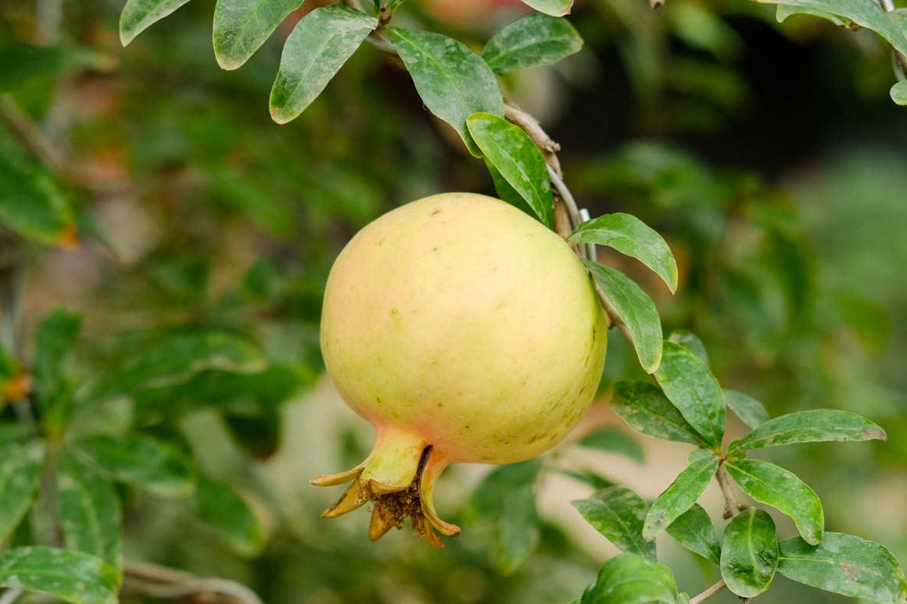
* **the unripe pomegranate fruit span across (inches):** 2.6
